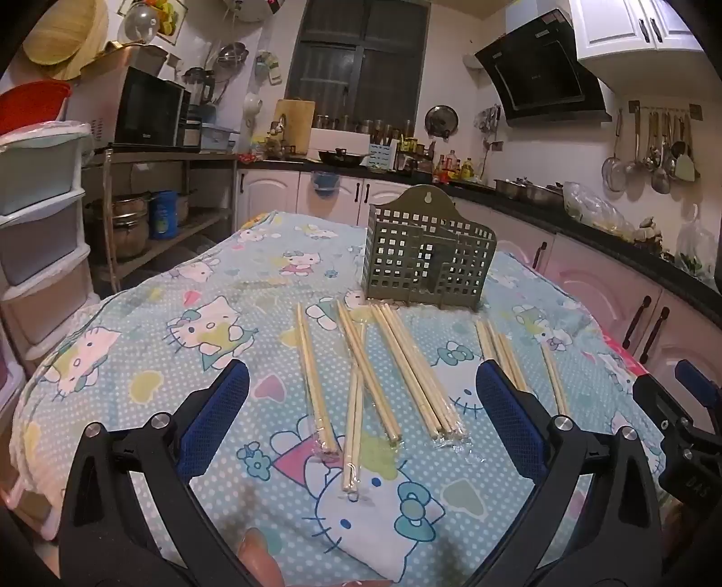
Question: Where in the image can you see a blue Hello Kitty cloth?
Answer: (181,325)

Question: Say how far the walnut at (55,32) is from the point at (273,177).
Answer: This photo doesn't show any walnut.

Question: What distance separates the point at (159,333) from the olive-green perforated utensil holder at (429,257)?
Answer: Straight line: 34.4cm.

